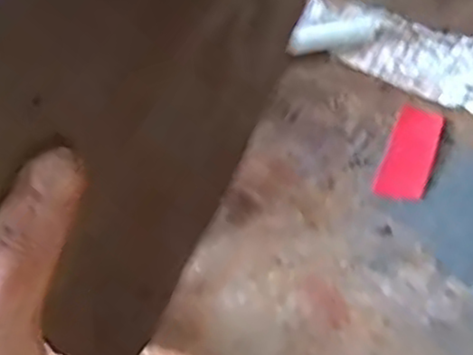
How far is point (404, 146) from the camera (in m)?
0.70
